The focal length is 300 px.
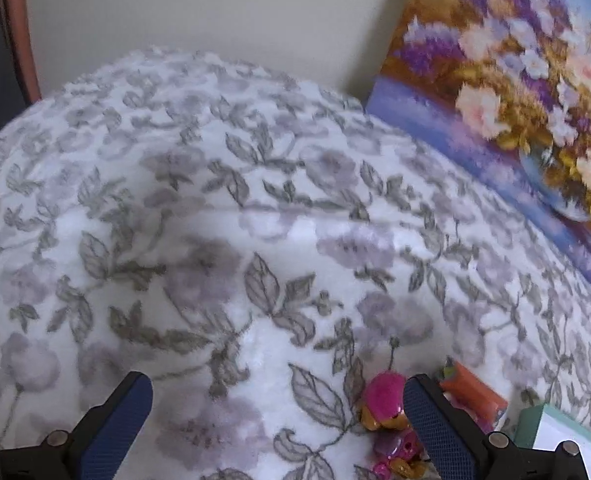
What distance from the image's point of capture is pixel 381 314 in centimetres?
22.9

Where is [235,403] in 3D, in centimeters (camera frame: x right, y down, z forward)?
(-3.8, 10.4, 17.1)

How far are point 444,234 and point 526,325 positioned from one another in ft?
0.48

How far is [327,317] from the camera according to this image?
0.718 feet

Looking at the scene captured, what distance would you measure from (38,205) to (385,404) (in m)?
0.36

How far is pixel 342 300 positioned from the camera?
23.1 centimetres

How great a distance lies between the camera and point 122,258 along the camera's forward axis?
0.702 ft

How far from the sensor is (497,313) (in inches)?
9.78

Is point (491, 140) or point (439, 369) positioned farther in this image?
point (491, 140)

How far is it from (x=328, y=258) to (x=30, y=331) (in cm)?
25.6

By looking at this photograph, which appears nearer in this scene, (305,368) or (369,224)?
(305,368)

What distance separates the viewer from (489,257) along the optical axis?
27.8 centimetres

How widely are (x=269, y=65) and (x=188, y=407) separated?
1.705 feet

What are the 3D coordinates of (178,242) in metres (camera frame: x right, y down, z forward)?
(-0.094, 0.000, 0.231)

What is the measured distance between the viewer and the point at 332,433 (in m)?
0.17

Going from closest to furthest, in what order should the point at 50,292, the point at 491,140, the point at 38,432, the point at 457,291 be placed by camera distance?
the point at 38,432
the point at 50,292
the point at 457,291
the point at 491,140

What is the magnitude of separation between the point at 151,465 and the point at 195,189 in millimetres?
232

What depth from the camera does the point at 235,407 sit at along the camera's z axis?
6.67 inches

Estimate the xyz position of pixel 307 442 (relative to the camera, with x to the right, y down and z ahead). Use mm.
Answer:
(10, 130, 164)

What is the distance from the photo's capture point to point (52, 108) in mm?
336

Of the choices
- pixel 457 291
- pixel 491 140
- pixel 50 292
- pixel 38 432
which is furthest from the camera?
pixel 491 140

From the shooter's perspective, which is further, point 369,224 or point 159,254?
point 369,224

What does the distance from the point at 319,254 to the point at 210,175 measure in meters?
0.13
